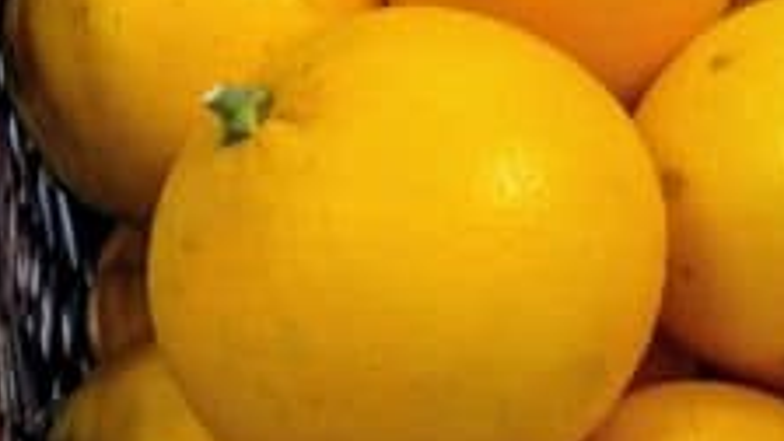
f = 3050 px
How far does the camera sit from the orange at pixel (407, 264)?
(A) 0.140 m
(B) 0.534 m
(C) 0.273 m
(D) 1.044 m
B
